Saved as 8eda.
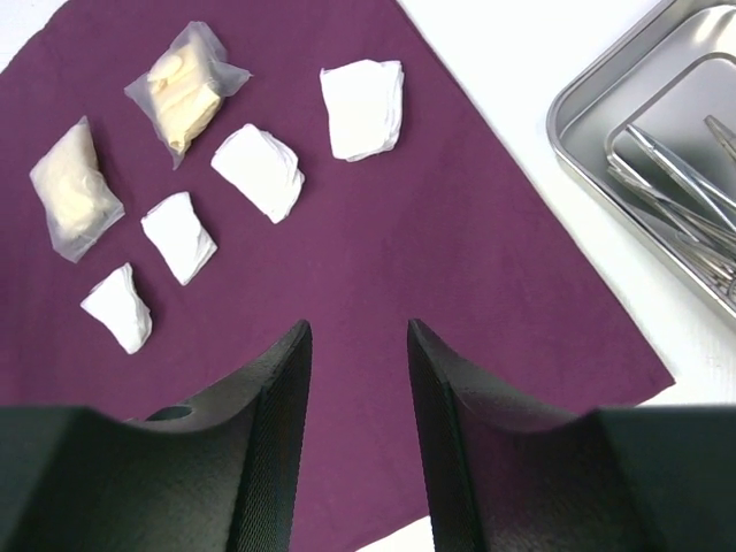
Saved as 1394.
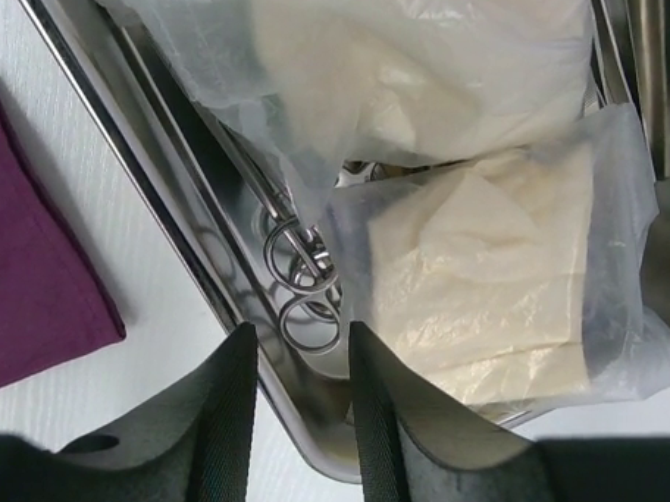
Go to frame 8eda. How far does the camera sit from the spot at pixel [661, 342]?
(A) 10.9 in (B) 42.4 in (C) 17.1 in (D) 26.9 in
A
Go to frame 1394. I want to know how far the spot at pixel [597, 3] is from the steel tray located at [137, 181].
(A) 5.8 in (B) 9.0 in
A
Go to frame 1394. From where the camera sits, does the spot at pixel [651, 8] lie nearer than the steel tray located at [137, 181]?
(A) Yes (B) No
B
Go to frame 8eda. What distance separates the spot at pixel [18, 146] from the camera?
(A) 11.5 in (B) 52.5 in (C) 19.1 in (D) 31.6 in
C
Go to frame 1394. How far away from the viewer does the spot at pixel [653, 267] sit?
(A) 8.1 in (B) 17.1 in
A
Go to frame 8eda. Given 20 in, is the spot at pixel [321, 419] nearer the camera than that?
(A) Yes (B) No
A
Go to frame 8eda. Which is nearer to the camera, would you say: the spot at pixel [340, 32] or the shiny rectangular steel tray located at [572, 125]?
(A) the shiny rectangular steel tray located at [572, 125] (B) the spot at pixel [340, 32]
A
